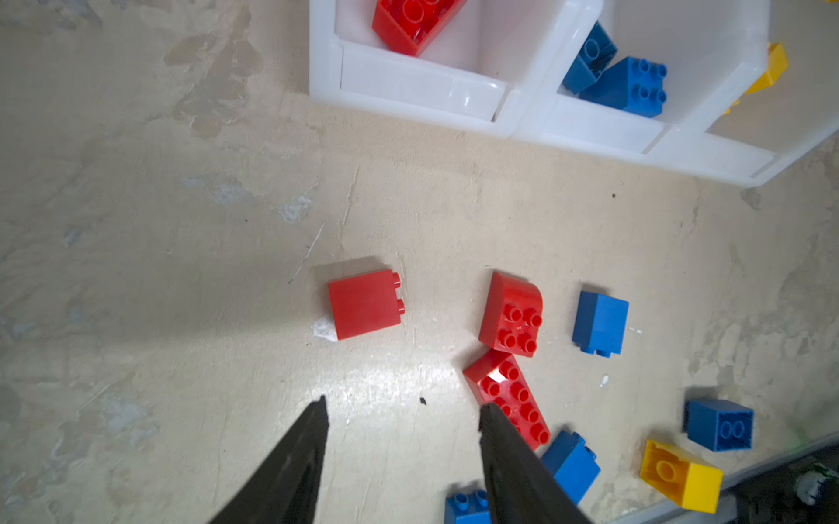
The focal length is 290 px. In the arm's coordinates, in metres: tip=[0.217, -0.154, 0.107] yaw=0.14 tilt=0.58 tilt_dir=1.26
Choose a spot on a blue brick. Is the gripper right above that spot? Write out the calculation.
Blue brick: pixel (721, 422)
Going straight down, the gripper lands at: (361, 348)
Error right in the picture ≈ 0.296 m
Error up in the picture ≈ -0.074 m
Picture right, in the arm's axes = (cos(yaw), sin(yaw)) = (cos(0.14), sin(0.14)) = (0.990, 0.140)
Picture up, in the arm's axes = (-sin(yaw), cos(yaw)) = (-0.140, 0.990)
Move = error right × picture right + error up × picture up = 0.296 × (0.990, 0.140) + (-0.074) × (-0.140, 0.990) = (0.303, -0.032) m
New position = tip + move = (0.217, -0.154) + (0.303, -0.032) = (0.520, -0.186) m
Length of the move = √(0.303² + (-0.032)²) = 0.305 m
Lined up (within 0.02 m)? 0.305 ≥ 0.02, so no
